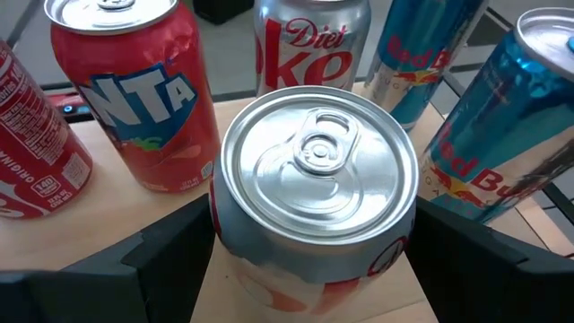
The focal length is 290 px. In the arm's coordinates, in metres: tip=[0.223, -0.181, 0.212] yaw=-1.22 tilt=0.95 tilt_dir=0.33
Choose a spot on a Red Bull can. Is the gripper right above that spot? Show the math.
Red Bull can: pixel (502, 135)
Where the gripper would land: (315, 210)
Gap right in the image ~ 0.077 m
Gap up in the image ~ 0.029 m
Image right, in the arm's axes = (cos(yaw), sin(yaw)) = (cos(-1.22), sin(-1.22)) = (0.344, -0.939)
Image up, in the arm's axes = (-sin(yaw), cos(yaw)) = (0.939, 0.344)
Move = gap right * image right + gap up * image up = 0.077 * (0.344, -0.939) + 0.029 * (0.939, 0.344) = (0.054, -0.062) m
Goal = tip + move = (0.223, -0.181) + (0.054, -0.062) = (0.277, -0.243) m
Length of the move = sqrt(0.054**2 + (-0.062)**2) = 0.082 m
Lined up (within 0.02 m)? 0.082 >= 0.02, so no
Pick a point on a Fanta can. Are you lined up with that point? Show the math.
Fanta can: pixel (144, 100)
Where the gripper would land: (315, 210)
Gap right in the image ~ -0.076 m
Gap up in the image ~ 0.051 m
Image right, in the arm's axes = (cos(yaw), sin(yaw)) = (cos(-1.22), sin(-1.22)) = (0.344, -0.939)
Image up, in the arm's axes = (-sin(yaw), cos(yaw)) = (0.939, 0.344)
Move = gap right * image right + gap up * image up = -0.076 * (0.344, -0.939) + 0.051 * (0.939, 0.344) = (0.022, 0.089) m
Goal = tip + move = (0.223, -0.181) + (0.022, 0.089) = (0.245, -0.092) m
Length of the move = sqrt(0.022**2 + 0.089**2) = 0.092 m
Lined up (within 0.02 m)? 0.092 >= 0.02, so no
